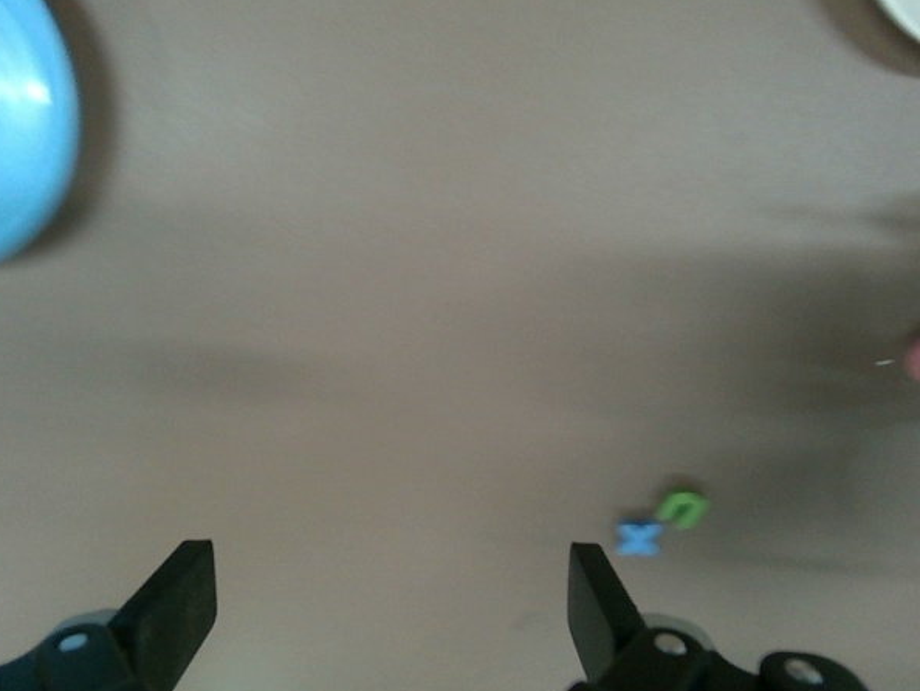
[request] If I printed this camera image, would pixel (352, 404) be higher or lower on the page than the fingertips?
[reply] higher
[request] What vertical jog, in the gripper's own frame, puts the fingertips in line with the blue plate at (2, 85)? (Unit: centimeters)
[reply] up 19.7
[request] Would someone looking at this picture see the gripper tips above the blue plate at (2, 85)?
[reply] no
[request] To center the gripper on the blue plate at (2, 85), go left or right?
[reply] left
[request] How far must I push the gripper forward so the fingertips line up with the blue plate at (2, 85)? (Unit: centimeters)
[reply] 19.4
